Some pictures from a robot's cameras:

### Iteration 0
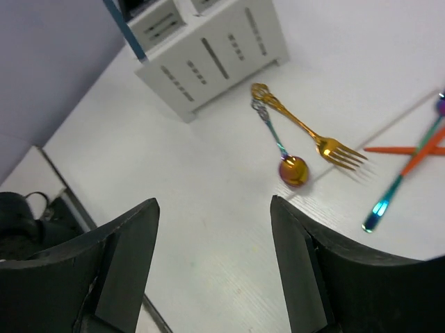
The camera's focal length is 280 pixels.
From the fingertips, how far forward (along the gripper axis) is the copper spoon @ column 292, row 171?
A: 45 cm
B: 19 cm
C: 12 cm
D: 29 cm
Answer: C
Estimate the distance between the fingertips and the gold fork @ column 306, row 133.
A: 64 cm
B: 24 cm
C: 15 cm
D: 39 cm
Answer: B
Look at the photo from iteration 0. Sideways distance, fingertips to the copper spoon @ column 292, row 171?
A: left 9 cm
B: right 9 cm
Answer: B

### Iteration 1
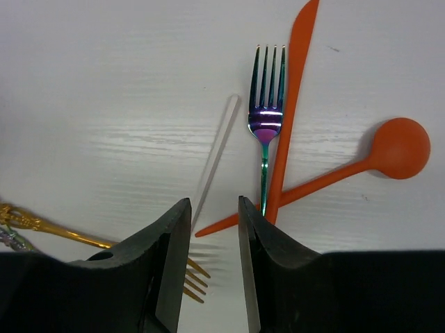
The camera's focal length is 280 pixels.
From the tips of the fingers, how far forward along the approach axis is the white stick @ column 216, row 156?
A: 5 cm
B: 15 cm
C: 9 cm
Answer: A
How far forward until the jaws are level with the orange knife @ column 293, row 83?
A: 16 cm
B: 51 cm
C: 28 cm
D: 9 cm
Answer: D

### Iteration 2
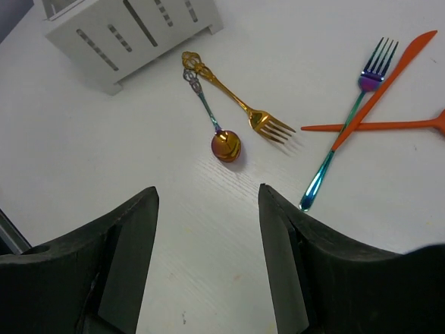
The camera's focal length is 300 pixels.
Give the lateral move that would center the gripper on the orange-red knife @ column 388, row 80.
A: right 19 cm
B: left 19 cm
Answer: A

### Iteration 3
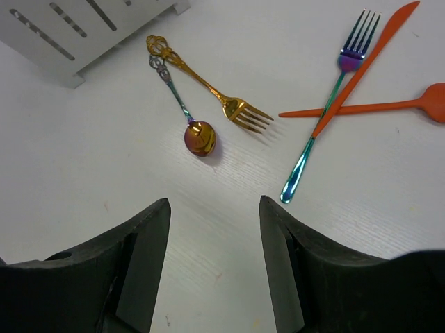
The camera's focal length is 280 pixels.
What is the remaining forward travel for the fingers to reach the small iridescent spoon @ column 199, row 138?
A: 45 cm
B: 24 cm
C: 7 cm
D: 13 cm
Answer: D
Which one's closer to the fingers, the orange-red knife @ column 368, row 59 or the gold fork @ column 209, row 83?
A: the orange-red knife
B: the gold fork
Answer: B
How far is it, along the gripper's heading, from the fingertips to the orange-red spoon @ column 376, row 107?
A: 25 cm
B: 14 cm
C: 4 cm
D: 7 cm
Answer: B
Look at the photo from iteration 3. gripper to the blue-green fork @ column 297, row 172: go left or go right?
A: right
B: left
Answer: A

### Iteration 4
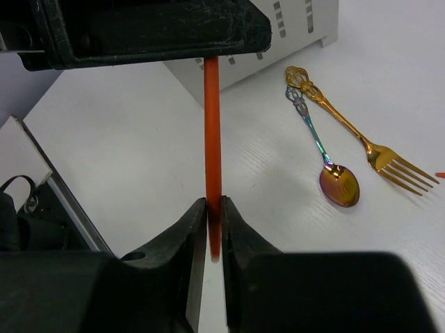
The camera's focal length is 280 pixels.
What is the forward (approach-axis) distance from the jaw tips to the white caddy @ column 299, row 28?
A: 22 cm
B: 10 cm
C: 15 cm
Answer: A
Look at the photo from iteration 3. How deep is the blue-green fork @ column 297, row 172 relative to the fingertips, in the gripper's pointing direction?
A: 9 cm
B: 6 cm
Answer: A
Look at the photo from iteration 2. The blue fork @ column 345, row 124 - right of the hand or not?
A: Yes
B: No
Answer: A
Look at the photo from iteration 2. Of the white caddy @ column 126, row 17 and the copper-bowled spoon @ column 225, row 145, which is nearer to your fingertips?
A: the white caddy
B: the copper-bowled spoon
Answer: B
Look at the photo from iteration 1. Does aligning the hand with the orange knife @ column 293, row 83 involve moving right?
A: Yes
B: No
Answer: A
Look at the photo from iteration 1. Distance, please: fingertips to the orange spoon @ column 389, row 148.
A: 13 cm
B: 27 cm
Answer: A
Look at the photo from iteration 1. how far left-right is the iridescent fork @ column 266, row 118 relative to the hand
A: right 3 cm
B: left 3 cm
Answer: A
